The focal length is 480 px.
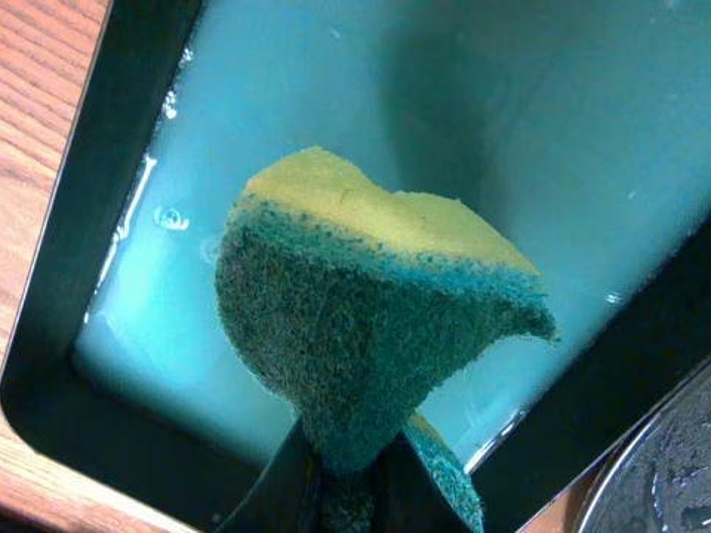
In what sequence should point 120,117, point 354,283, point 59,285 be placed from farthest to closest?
point 59,285 → point 120,117 → point 354,283

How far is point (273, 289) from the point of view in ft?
0.24

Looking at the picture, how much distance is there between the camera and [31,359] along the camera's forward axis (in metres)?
0.18

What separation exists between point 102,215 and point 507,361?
0.521ft

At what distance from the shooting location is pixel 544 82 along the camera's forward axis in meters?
0.15

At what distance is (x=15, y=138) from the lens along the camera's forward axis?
0.18 m

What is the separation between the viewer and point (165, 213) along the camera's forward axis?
0.584ft

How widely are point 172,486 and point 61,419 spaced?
0.05 meters

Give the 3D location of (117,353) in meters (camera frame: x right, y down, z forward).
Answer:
(-0.102, 0.037, 0.204)

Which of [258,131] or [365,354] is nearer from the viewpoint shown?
[365,354]

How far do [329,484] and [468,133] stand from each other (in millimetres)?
118

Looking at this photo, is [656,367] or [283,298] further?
[656,367]

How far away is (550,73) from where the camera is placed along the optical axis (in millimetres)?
148

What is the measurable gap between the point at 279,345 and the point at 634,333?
0.14m

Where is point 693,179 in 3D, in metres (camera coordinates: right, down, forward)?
(0.109, -0.028, 0.155)

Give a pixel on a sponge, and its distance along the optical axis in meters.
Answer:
(372, 310), 0.069 meters

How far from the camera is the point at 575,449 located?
0.17 meters

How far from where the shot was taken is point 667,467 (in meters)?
0.20
